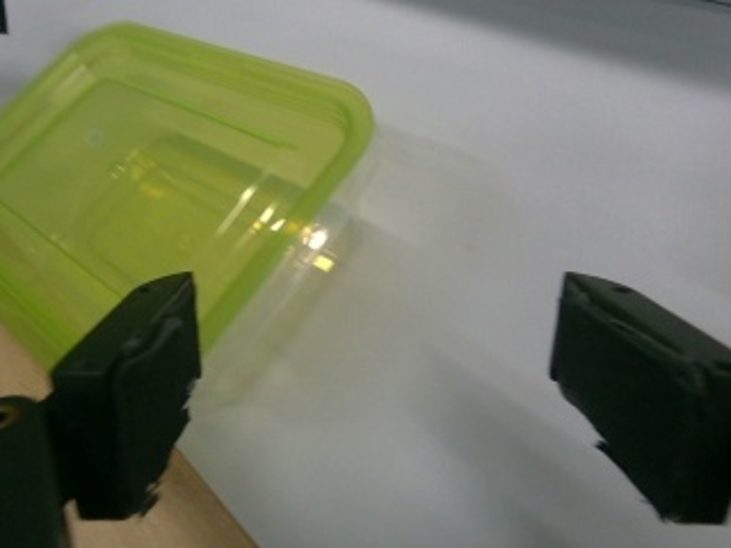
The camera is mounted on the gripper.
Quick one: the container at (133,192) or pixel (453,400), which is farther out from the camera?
The container at (133,192)
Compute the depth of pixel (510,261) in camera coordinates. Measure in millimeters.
~164mm
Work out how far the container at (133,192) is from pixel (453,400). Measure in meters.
~0.164m
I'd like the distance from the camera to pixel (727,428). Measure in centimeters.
~6.6cm
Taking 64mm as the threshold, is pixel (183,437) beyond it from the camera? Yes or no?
Yes
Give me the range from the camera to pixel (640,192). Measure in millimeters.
~166mm
